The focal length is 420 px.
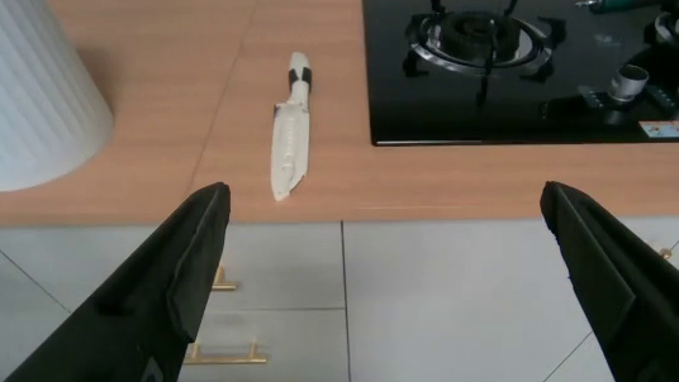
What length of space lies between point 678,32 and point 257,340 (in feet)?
2.775

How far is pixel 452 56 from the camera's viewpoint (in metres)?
0.617

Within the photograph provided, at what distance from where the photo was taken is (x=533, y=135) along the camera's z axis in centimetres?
50.2

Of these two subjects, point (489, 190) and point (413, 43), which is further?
point (413, 43)

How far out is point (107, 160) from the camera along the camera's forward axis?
18.92 inches

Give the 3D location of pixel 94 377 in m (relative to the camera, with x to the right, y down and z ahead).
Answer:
(-0.039, 0.030, 0.067)

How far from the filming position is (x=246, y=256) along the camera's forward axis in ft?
1.680

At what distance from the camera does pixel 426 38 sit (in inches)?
25.52

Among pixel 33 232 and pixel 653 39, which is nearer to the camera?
pixel 33 232

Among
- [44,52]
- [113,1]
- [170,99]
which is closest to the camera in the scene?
[44,52]

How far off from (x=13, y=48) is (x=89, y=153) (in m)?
0.128

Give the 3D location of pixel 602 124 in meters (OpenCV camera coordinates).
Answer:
(0.335, -0.085, 0.513)

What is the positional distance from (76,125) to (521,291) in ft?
1.997

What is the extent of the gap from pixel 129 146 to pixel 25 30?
0.151 metres

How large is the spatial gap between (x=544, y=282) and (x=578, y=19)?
458mm

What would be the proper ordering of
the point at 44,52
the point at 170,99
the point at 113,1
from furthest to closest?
1. the point at 113,1
2. the point at 170,99
3. the point at 44,52

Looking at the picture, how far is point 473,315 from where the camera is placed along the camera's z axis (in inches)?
26.54

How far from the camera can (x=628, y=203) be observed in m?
0.436

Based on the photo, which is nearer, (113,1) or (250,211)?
(250,211)

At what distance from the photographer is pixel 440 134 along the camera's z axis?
50.2 centimetres

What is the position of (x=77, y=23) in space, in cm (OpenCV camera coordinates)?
(-43.9, -28.2, 72.2)

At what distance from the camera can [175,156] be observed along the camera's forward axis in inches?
19.06

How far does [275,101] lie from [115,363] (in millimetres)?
507
